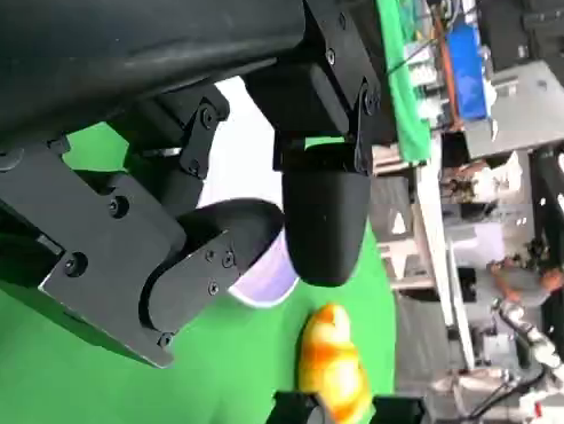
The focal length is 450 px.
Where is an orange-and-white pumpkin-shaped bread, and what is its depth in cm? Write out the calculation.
Location: (332, 373)
Edge pixels: (299, 376), (359, 358)
Span in pixels = √((359 − 299)² + (376 − 358)²) = 63 px
Real span ≈ 5.3 cm
Depth = focal length × real span / span in pixels = 450 × 5.3 / 63 = 37.9 cm
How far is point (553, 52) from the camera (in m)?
2.183
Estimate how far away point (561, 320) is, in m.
5.461
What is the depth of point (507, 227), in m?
5.694
